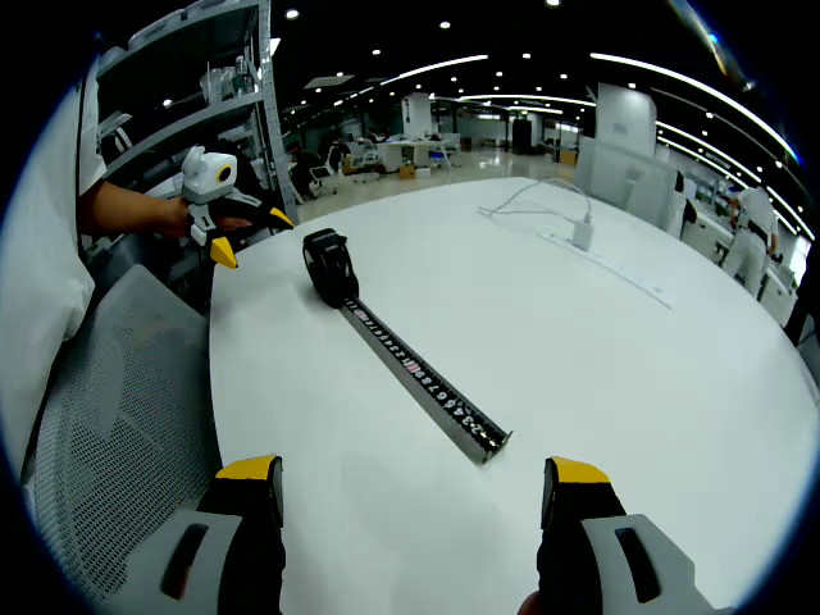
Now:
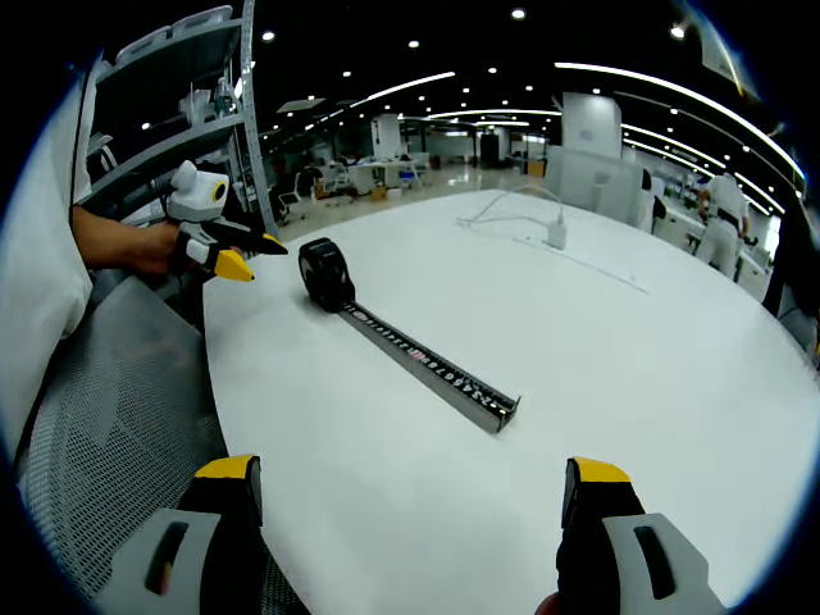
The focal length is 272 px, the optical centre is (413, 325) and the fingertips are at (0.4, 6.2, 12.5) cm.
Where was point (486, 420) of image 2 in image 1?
[473, 450]
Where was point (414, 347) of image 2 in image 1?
[410, 357]
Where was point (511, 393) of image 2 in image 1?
[502, 426]
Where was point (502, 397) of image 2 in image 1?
[494, 427]
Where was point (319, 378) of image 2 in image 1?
[312, 381]
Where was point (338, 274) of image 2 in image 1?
[341, 269]
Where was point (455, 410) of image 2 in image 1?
[444, 433]
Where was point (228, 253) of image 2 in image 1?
[219, 242]
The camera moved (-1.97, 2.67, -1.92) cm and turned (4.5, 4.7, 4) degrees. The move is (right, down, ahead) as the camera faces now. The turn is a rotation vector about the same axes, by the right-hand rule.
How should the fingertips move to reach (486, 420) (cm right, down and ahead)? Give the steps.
Match in image 1: (473, 450)
Lens distortion: small
Without the rotation = (473, 450) rotated by (-4.5, -4.7, -4) degrees = (461, 471)
Parallax in y = 471 − 420 = 51 px
Pixels from centre = 471 − 325 = 146 px
Depth = (focal length × move down − pixels from centre × move ahead) / parallax = (272 × 2.67 − 146 × (-1.92)) / 51 = (726.24 − (-280.32)) / 51 = 1006.56 / 51 = 19.7 cm
Right of the camera ≈ 5.7 cm
Down from the camera ≈ 7.5 cm
Offset = (right, down, depth) − fingertips = (5.7, 7.5, 19.7) − (0.4, 6.2, 12.5) = (5.3, 1.3, 7.2) cm
Between the fingers? no
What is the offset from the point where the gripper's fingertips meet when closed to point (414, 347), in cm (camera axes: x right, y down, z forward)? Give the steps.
Match in image 1: (410, 357)
Lens distortion: small
Without the rotation = (410, 357) rotated by (-4.5, -4.7, -4) degrees = (390, 380)
Parallax in y = 380 − 347 = 33 px
Pixels from centre = 380 − 325 = 55 px
Depth = (focal length × move down − pixels from centre × move ahead) / parallax = (272 × 2.67 − 55 × (-1.92)) / 33 = (726.24 − (-105.6)) / 33 = 831.84 / 33 = 25.2 cm
Right of the camera = (x − centre x) × depth / focal length = (414 − 413) × 25.2 / 272 = 0.1 cm
Down from the camera = (y − centre y) × depth / focal length = (347 − 325) × 25.2 / 272 = 2.0 cm
Offset = (right, down, depth) − fingertips = (0.1, 2.0, 25.2) − (0.4, 6.2, 12.5) = (-0.3, -4.2, 12.7) cm
Between the fingers? no
